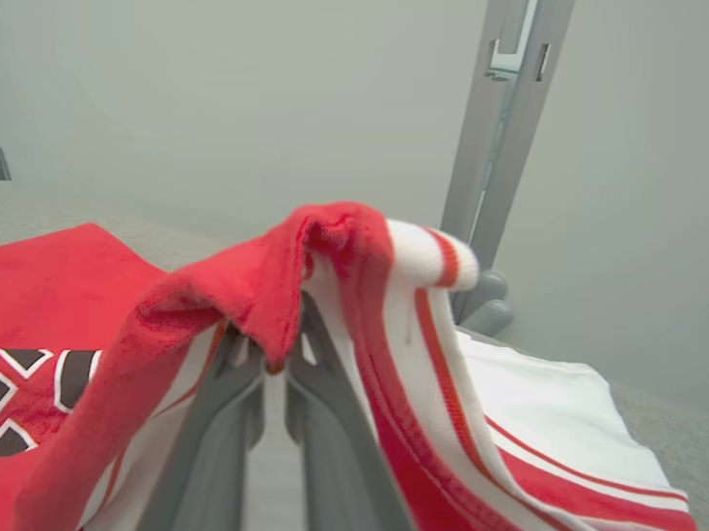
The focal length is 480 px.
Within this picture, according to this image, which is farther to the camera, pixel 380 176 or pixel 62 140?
pixel 62 140

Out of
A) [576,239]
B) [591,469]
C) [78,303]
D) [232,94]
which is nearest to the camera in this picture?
[591,469]

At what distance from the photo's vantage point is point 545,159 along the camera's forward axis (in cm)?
56.0

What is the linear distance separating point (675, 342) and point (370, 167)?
391 millimetres

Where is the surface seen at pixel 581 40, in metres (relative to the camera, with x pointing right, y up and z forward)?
(0.213, 0.215, 0.501)

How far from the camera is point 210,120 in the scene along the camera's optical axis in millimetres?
688

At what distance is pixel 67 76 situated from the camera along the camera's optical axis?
76.3cm

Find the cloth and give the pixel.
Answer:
[259, 288]

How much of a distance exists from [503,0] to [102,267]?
1.507 ft

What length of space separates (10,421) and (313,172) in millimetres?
525

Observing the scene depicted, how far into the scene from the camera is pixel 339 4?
0.56 meters

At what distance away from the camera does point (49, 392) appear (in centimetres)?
19.3

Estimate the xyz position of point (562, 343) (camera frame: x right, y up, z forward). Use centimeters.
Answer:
(25.1, -9.7, 64.6)

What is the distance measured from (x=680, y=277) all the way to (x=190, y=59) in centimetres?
65.2

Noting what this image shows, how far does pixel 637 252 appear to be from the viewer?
1.855 ft

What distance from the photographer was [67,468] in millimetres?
117

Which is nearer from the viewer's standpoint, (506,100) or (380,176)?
(506,100)

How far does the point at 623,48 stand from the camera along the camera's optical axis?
49.1 cm
